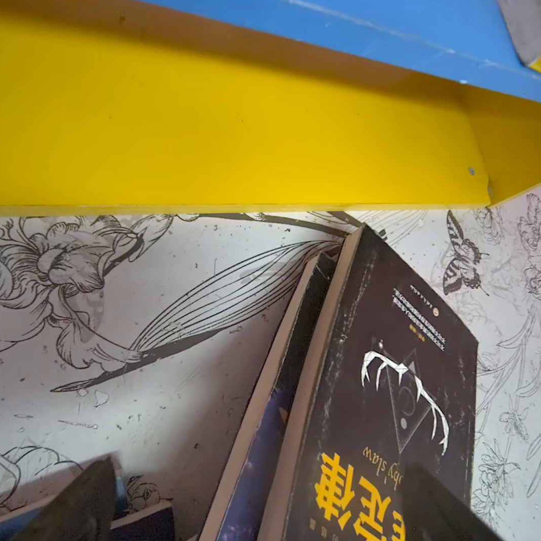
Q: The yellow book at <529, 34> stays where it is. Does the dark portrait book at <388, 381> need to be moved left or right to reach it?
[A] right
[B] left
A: A
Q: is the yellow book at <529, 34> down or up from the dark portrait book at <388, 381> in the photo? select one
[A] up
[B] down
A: A
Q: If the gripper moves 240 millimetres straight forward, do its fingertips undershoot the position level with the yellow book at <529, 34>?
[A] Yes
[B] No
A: B
